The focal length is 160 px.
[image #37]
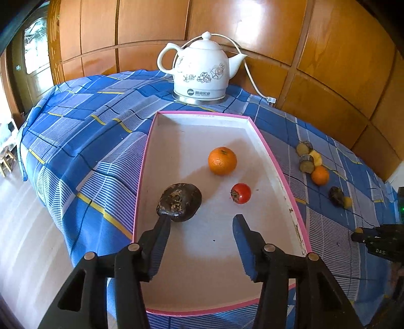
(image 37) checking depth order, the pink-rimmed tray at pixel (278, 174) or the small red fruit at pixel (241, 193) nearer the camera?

That's the small red fruit.

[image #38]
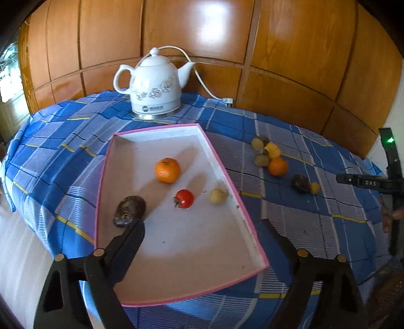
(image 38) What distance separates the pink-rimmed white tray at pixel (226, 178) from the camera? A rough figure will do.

229 mm.

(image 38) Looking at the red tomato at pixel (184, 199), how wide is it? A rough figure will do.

Approximately 27 mm.

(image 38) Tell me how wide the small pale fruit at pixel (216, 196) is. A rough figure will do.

That'd be about 24 mm.

